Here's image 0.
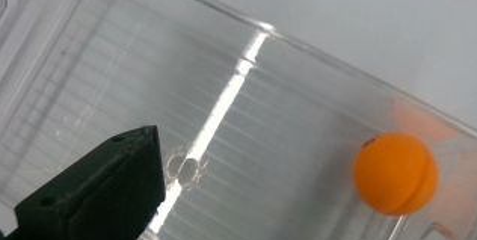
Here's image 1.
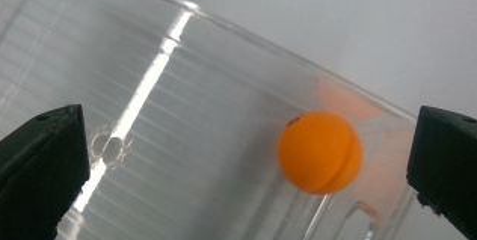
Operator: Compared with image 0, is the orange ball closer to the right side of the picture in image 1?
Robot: no
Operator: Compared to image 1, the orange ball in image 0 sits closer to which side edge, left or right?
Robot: right
